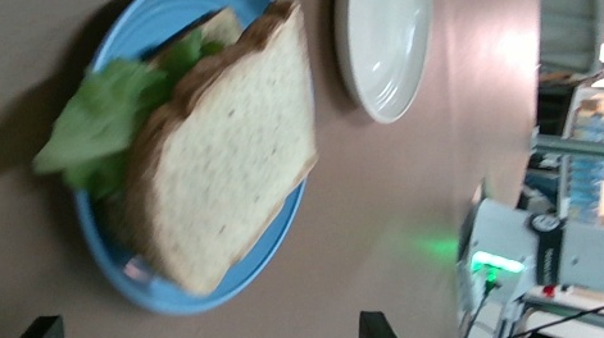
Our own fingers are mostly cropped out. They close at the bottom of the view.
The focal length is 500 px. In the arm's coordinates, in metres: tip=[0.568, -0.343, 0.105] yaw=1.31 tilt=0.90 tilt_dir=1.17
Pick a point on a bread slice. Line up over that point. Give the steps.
Bread slice: at (221, 154)
Where the gripper would land: (38, 244)
Gap right in the image ≈ 0.062 m
Gap up in the image ≈ 0.039 m
Image right, in the arm's axes = (cos(yaw), sin(yaw)) = (cos(1.31), sin(1.31)) = (0.258, 0.966)
Image up, in the arm's axes = (-sin(yaw), cos(yaw)) = (-0.966, 0.258)
Move = gap right · image right + gap up · image up = 0.062 · (0.258, 0.966) + 0.039 · (-0.966, 0.258) = (-0.022, 0.070) m
New position = tip + move = (0.568, -0.343) + (-0.022, 0.070) = (0.546, -0.273) m
Distance to move = √((-0.022)² + 0.070²) = 0.073 m
Already lined up (within 0.02 m)? 0.073 ≥ 0.02, so no
